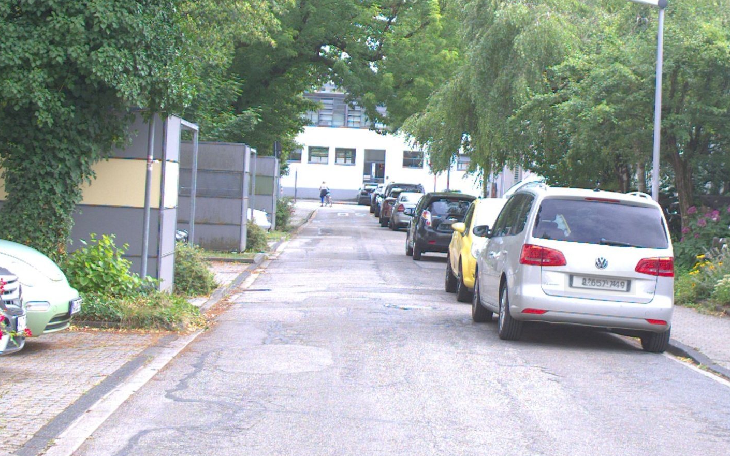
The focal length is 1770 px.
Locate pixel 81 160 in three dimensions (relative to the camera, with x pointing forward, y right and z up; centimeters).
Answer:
(1849, -296, 70)

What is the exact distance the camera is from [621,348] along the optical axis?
740 inches

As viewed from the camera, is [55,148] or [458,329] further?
[458,329]

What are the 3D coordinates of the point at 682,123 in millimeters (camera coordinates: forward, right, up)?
(28428, 5082, 1660)

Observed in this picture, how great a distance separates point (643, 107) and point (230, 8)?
8.19m

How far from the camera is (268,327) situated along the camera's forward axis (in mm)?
19593

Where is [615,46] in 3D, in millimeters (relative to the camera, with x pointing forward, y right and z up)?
(34720, 4903, 3542)

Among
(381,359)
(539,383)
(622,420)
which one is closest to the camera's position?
(622,420)

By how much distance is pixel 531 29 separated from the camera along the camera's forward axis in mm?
34737

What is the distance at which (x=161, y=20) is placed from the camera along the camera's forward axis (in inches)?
724

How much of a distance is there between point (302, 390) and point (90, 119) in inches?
240

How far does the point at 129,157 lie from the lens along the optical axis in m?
20.0

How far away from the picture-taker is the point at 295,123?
6234cm

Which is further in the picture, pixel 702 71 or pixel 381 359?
pixel 702 71

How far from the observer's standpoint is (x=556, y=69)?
33995mm

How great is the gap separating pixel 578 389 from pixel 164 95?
6.29 metres

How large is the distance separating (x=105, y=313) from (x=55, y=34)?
9.32ft

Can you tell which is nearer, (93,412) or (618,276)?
(93,412)

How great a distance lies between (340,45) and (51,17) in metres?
43.7

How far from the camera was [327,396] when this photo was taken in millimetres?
12975

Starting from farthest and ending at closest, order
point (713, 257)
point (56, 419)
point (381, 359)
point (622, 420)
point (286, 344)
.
point (713, 257)
point (286, 344)
point (381, 359)
point (622, 420)
point (56, 419)

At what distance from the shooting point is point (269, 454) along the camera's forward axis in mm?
10144

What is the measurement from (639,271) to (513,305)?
156 cm
